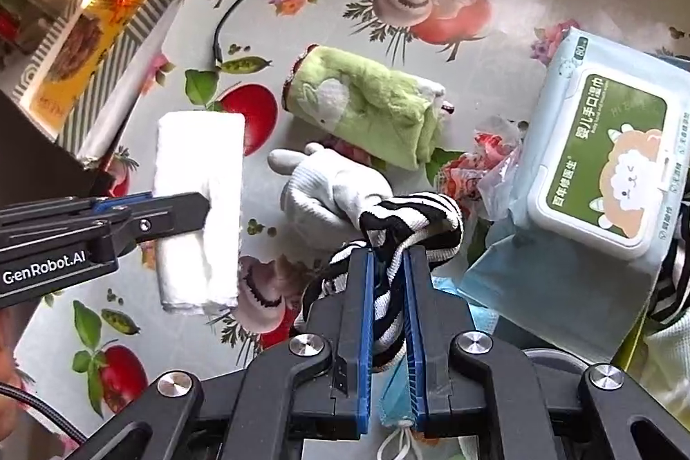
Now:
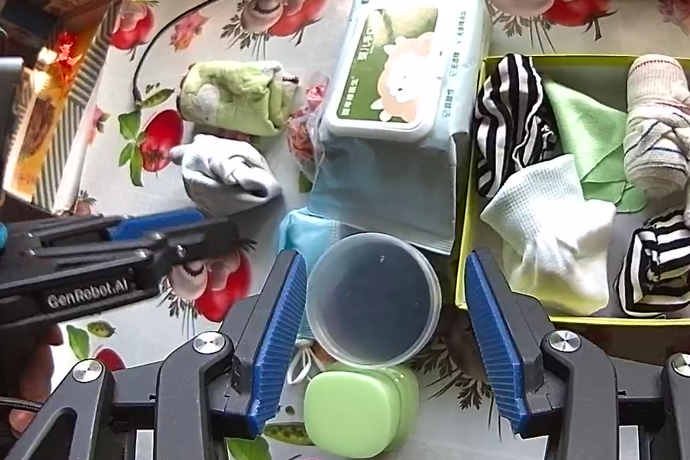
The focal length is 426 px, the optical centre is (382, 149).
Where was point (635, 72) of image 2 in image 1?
out of view
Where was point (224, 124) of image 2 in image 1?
[345, 135]
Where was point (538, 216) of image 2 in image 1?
out of view
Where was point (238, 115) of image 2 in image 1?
[371, 134]
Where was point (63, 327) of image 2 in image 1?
[70, 300]
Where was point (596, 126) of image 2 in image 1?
out of view
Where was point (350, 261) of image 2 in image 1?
hidden
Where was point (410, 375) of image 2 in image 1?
out of view
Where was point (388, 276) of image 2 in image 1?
hidden
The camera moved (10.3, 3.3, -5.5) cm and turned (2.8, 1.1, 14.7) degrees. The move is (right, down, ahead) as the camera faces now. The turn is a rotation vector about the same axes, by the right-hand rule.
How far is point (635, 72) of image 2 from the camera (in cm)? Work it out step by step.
Match in image 1: out of view, so can't triangulate
Estimated depth ≈ 21.8 cm
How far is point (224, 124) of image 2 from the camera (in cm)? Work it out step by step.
Match in image 1: (345, 135)
Lens distortion: too large to triangulate
Estimated depth ≈ 33.9 cm
